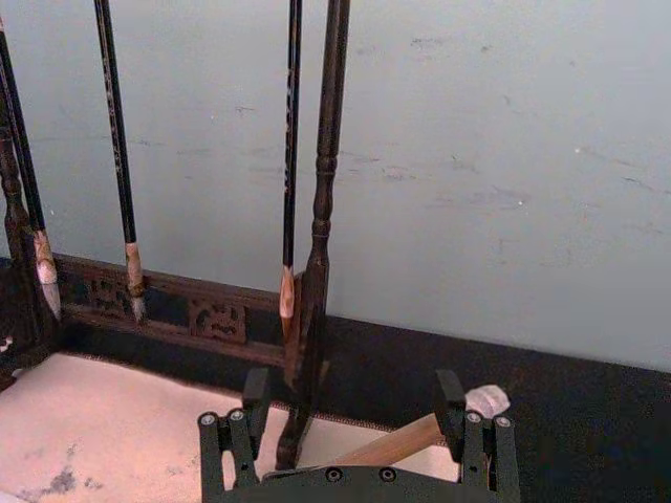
Input: Could you check if pixel (176, 487) is closer to the camera than 0.6 m? (yes/no)
Output: Yes
Input: Looking at this photo, is pixel (570, 179) or pixel (25, 427) farther from where the picture was taken?
Output: Pixel (570, 179)
Input: At what distance from the camera does pixel (321, 153) appear?
Output: ~0.247 m
Input: Need depth of pixel (118, 318) from the camera.
Output: ~0.333 m
Input: What distance separates pixel (432, 253) from the camera?
Output: ~0.426 m
